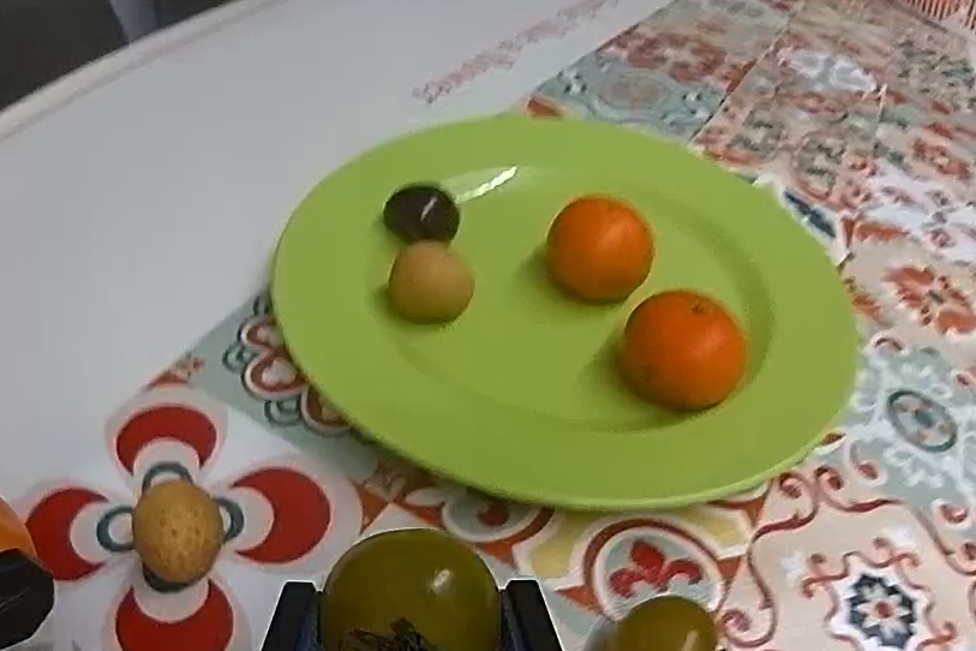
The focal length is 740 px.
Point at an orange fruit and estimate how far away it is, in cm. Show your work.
Position in the image: (594, 245)
Endpoints: (546, 249), (653, 249)
Size in pixels = 653 - 546 = 107 px
Actual size ~ 3.9 cm
Depth = focal length * actual size / size in pixels = 740 * 3.9 / 107 = 27.0 cm
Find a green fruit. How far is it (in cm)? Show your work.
Position in the image: (408, 608)
Endpoints: (319, 613), (498, 613)
Size in pixels = 498 - 319 = 179 px
Actual size ~ 2.8 cm
Depth = focal length * actual size / size in pixels = 740 * 2.8 / 179 = 11.6 cm
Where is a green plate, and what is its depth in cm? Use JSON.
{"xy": [508, 396], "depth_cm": 23.6}
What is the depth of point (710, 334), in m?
0.213
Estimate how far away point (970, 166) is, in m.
0.378
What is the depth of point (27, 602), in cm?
11.3
